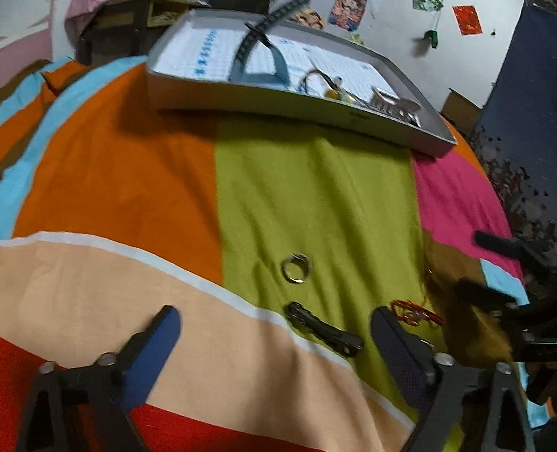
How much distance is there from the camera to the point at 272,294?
152 mm

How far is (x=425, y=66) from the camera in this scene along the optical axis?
1575 mm

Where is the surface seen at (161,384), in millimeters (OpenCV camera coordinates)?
(-58, 78, 92)

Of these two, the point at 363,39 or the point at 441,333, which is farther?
the point at 363,39

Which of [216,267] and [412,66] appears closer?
[216,267]

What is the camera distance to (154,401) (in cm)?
8.5

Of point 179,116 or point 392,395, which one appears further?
point 179,116

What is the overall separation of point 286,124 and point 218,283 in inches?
5.80

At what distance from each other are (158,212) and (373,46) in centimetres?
223.2

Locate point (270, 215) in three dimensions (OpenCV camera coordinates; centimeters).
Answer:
(-0.6, -0.7, 17.7)

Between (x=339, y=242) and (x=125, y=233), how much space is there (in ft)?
0.501

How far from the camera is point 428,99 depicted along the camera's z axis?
1.814 metres

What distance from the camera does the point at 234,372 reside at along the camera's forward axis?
11.3 centimetres

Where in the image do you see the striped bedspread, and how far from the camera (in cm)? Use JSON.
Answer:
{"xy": [121, 186], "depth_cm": 15.1}

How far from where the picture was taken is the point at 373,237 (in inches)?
7.59

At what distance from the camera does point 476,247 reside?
0.258m

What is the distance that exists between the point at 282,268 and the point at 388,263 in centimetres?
9.6

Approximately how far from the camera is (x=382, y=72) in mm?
343

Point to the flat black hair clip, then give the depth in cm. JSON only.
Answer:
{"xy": [322, 329], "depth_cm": 14.5}
